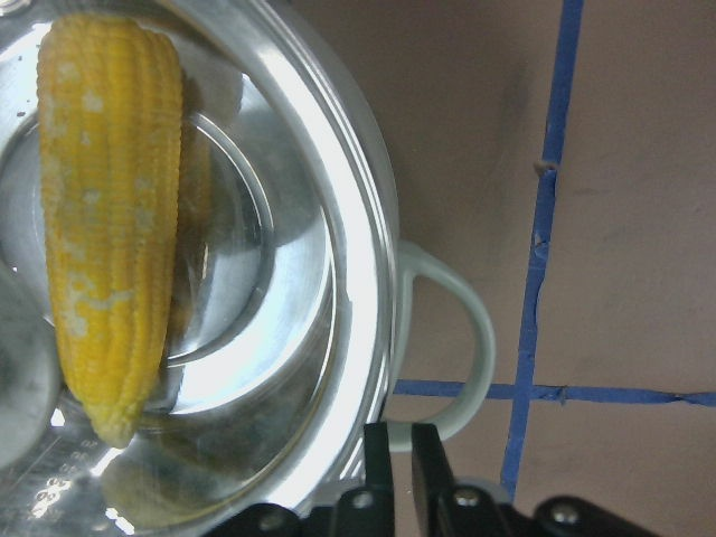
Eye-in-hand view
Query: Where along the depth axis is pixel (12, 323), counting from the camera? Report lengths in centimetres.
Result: Roughly 12.1cm from the viewpoint.
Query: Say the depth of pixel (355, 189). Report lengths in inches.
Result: Maybe 5.9in.
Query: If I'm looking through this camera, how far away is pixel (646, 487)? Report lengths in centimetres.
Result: 32.3cm from the camera.
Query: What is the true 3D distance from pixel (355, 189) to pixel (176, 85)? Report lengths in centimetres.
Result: It comes to 9.1cm.
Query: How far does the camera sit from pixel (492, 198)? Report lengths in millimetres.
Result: About 276mm.
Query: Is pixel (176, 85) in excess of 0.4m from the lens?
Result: no
